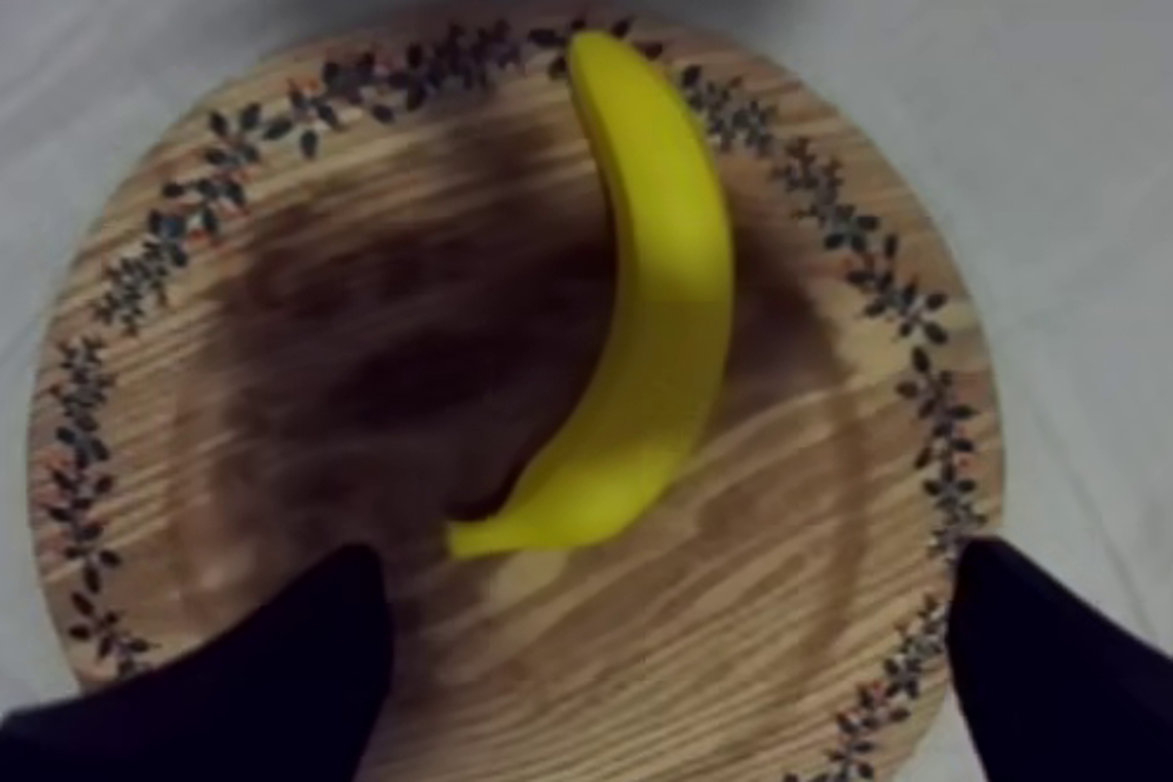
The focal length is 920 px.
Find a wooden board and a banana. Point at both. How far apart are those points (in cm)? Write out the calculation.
Wooden board: pixel (288, 373), depth ≈ 24.1 cm
Banana: pixel (648, 302), depth ≈ 23.0 cm
Difference across the image ≈ 10.6 cm
Depth difference = 24.1 - 23.0 = 1.1 cm
Total distance = √(difference across the image² + depth difference²) = √(10.6² + 1.1²) = 10.7 cm
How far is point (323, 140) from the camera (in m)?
0.232
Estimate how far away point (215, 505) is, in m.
0.238
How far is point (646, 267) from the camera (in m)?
0.228
